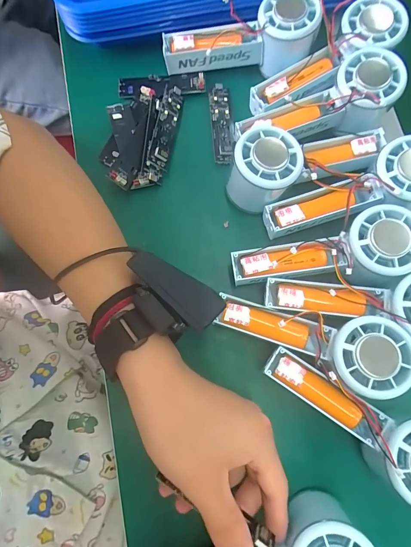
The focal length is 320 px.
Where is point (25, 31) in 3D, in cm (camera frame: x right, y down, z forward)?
(-29.4, -39.5, 52.4)

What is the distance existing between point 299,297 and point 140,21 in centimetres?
29.9

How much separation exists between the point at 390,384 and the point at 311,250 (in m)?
0.115

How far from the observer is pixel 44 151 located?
248 mm

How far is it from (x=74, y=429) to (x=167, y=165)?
34.7 cm

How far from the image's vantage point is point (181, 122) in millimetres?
331

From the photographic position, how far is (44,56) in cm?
52.2

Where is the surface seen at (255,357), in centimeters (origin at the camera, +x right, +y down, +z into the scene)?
(4.6, 7.7, 29.3)

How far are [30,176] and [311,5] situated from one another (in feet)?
0.962

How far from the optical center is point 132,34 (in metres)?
0.323

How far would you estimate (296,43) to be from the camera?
30.3cm

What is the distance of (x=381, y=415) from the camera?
0.790ft

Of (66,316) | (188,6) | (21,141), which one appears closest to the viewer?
(21,141)

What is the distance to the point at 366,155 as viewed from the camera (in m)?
0.297

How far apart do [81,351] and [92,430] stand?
9.9 centimetres

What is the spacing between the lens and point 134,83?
0.338 m

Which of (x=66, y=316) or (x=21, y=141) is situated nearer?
(x=21, y=141)

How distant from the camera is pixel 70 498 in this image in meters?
0.399

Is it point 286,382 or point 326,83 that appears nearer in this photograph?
point 286,382

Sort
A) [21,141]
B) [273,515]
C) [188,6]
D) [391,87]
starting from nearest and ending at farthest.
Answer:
1. [273,515]
2. [21,141]
3. [391,87]
4. [188,6]

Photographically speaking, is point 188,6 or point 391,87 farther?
point 188,6

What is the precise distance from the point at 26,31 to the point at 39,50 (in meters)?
0.041

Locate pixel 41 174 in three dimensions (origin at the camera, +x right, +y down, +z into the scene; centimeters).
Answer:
(-13.0, -7.9, 25.6)
